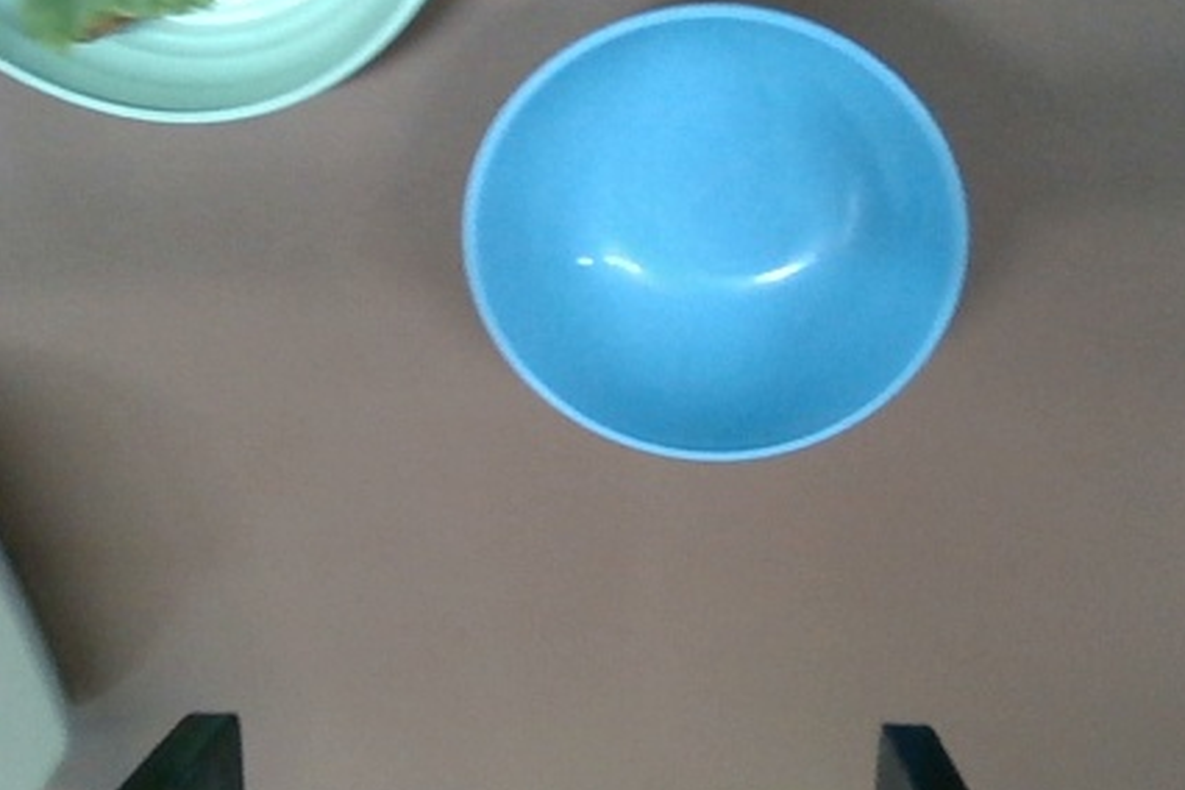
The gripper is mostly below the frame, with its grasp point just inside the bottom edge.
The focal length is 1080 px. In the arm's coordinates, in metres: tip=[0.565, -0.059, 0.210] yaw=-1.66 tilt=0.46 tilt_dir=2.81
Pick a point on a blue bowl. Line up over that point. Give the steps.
Blue bowl: pixel (716, 207)
Spot straight below the gripper: (666, 248)
Error right in the picture: about 0.015 m
Error up in the picture: about 0.014 m
Picture right, in the arm's axes = (cos(yaw), sin(yaw)) = (cos(-1.66), sin(-1.66)) = (-0.089, -0.996)
Picture up, in the arm's axes = (-sin(yaw), cos(yaw)) = (0.996, -0.089)
Move = error right * picture right + error up * picture up = 0.015 * (-0.089, -0.996) + 0.014 * (0.996, -0.089) = (0.013, -0.016) m
New position = tip + move = (0.565, -0.059) + (0.013, -0.016) = (0.578, -0.075) m
Length of the move = sqrt(0.013^2 + (-0.016)^2) = 0.021 m
Already lined up (within 0.02 m)? 0.021 >= 0.02, so no
